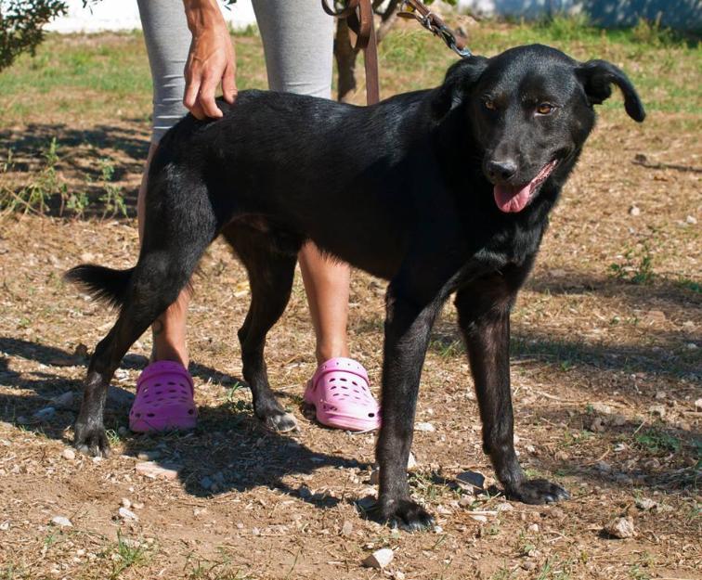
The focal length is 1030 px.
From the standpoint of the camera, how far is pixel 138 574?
256 cm

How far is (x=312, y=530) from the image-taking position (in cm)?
293

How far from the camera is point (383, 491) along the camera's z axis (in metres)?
2.96

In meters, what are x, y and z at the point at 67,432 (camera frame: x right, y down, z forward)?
(-0.97, 0.49, 3.53)

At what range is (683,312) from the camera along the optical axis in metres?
4.83

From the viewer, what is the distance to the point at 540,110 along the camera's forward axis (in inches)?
108

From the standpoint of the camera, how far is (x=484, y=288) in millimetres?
3070

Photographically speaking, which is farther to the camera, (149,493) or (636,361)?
(636,361)

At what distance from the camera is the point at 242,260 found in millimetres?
3703

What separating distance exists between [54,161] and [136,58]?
5637 mm

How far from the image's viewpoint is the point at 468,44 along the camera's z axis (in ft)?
39.1

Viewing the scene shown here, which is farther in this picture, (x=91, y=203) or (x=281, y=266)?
(x=91, y=203)

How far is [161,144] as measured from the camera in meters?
3.36

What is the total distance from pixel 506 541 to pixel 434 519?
0.22 metres

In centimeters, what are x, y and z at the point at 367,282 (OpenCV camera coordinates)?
(8, -4, 532)

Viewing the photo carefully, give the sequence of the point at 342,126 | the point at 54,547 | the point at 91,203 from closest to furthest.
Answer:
the point at 54,547
the point at 342,126
the point at 91,203

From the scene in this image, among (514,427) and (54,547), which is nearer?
(54,547)

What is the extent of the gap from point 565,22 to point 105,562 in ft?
39.7

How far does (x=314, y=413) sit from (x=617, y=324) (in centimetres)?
165

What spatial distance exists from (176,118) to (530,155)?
4.75 feet

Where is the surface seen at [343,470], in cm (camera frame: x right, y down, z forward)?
(-3, 59, 335)

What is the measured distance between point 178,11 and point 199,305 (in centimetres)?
179

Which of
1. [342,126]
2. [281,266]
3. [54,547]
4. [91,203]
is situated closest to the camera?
[54,547]
